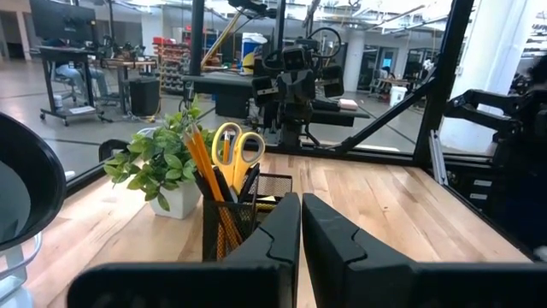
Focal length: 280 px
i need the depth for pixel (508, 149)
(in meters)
0.69
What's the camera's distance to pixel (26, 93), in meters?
3.68
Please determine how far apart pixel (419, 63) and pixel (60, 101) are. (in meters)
4.86
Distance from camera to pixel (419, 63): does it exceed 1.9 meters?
yes
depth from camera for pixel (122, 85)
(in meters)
3.61
